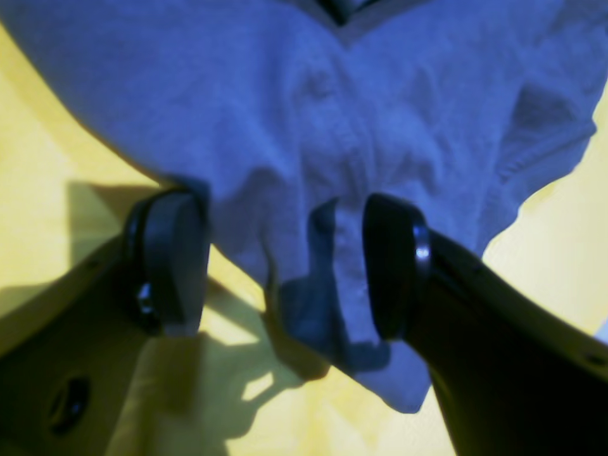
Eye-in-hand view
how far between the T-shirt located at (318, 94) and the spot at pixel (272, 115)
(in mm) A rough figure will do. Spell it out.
twenty millimetres
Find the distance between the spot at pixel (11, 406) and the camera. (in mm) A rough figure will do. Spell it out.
forty-nine millimetres
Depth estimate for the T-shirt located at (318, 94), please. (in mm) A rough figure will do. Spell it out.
one hundred nineteen millimetres
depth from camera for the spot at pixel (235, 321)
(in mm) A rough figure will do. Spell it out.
one hundred forty-six millimetres
